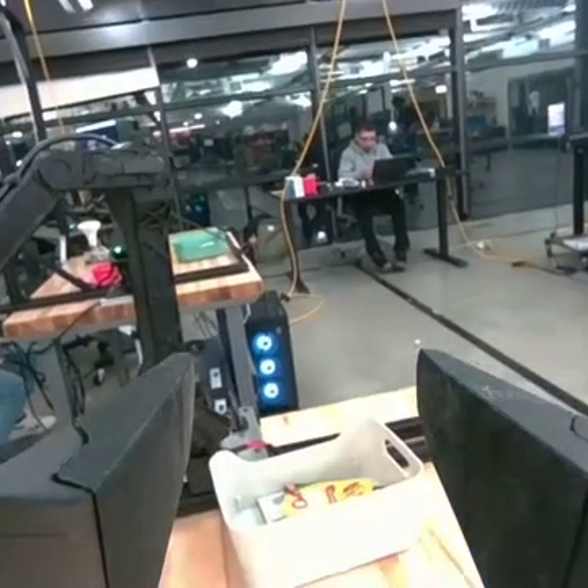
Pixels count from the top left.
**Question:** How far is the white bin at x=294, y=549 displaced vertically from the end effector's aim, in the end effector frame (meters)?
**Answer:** 0.323 down

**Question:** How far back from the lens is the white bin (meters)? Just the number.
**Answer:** 0.468

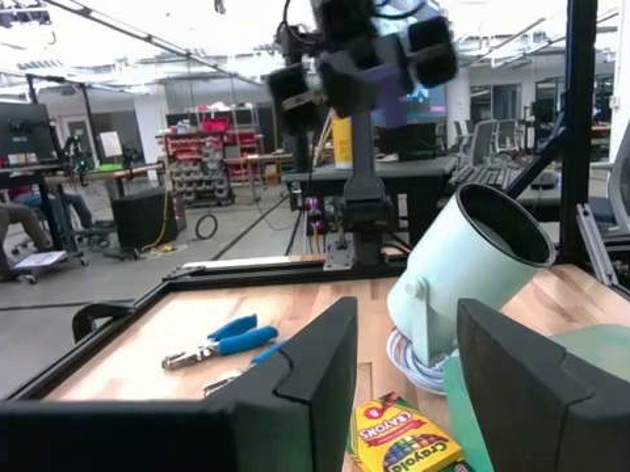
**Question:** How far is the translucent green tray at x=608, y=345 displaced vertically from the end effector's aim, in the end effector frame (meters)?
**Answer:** 0.164 down

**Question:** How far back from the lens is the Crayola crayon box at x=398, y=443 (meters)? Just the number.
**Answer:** 0.336

